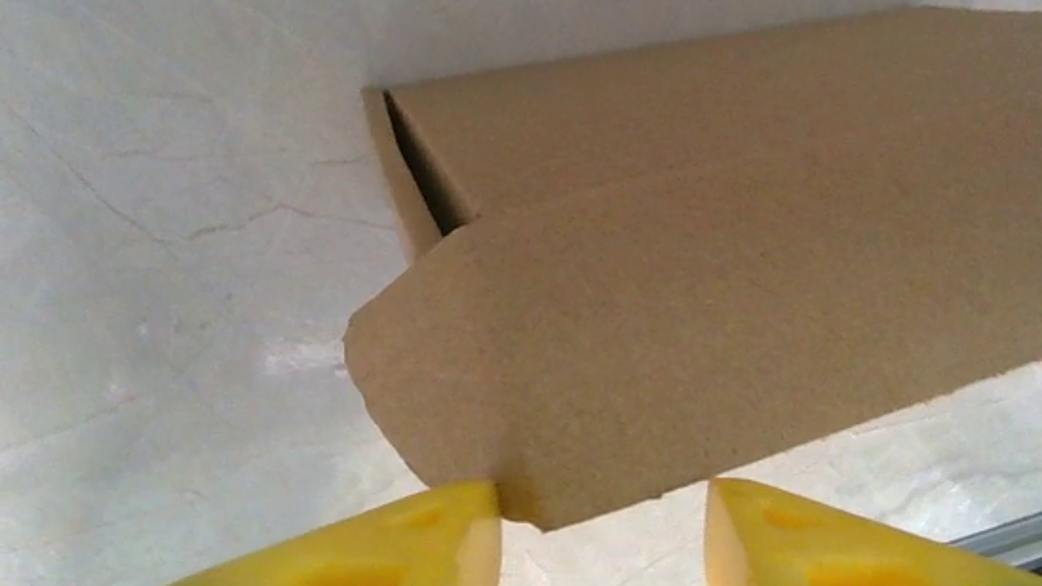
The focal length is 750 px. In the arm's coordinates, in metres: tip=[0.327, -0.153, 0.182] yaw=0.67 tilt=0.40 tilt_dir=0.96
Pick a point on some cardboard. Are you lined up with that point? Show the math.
Cardboard: pixel (708, 253)
Where the gripper would land: (592, 501)
Gap right in the picture ≈ 0.023 m
Gap up in the picture ≈ 0.026 m
Picture right, in the arm's axes = (cos(yaw), sin(yaw)) = (cos(0.67), sin(0.67)) = (0.784, 0.621)
Picture up, in the arm's axes = (-sin(yaw), cos(yaw)) = (-0.621, 0.784)
Move = gap right · picture right + gap up · picture up = 0.023 · (0.784, 0.621) + 0.026 · (-0.621, 0.784) = (0.002, 0.035) m
New position = tip + move = (0.327, -0.153) + (0.002, 0.035) = (0.329, -0.118) m
Distance to move = √(0.002² + 0.035²) = 0.035 m
Lined up (within 0.02 m)? 0.035 ≥ 0.02, so no
